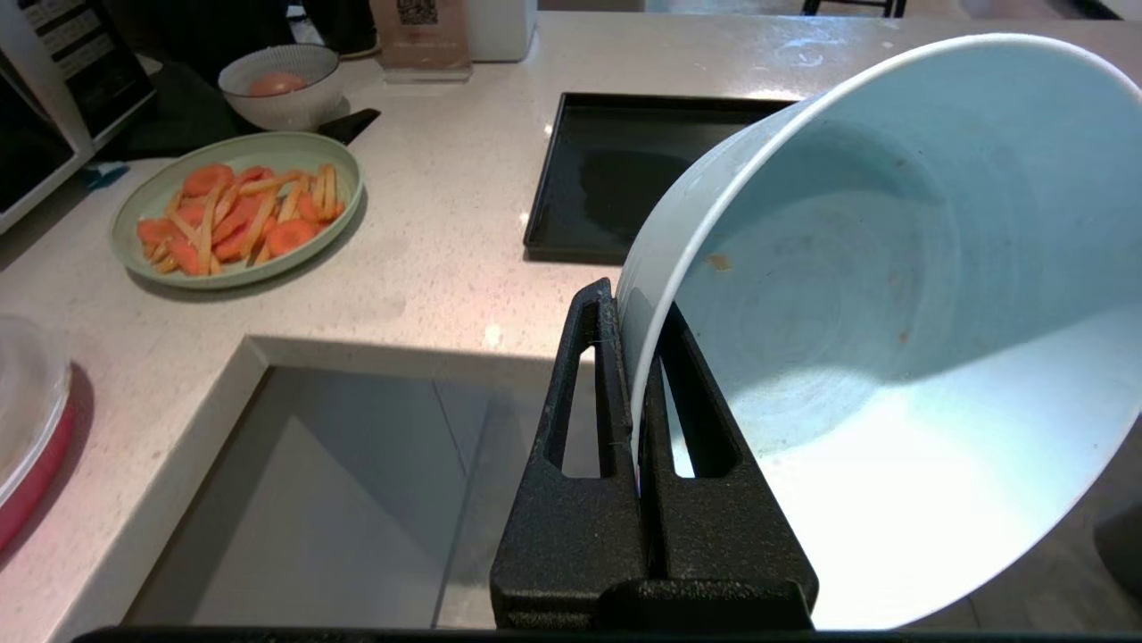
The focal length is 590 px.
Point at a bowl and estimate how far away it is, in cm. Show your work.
Pixel: (295, 110)
Endpoints: (219, 87), (341, 87)
Apparent size = 341 - 219 = 122 px
Real size ≈ 11.2 cm
Depth = focal length * real size / apparent size = 590 * 11.2 / 122 = 54.2 cm
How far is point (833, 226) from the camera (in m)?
0.203
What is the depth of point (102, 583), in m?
0.315
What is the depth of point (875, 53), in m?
0.703
